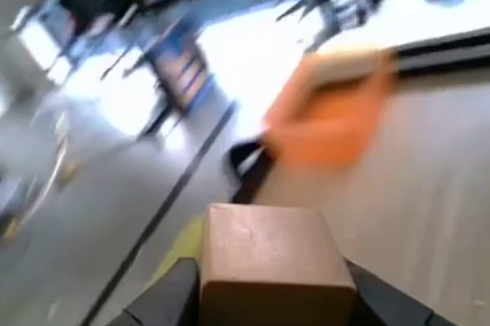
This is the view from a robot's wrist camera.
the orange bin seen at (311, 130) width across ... 5.6 inches
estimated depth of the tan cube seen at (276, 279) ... 3.2 inches
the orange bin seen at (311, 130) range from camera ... 20.2 inches
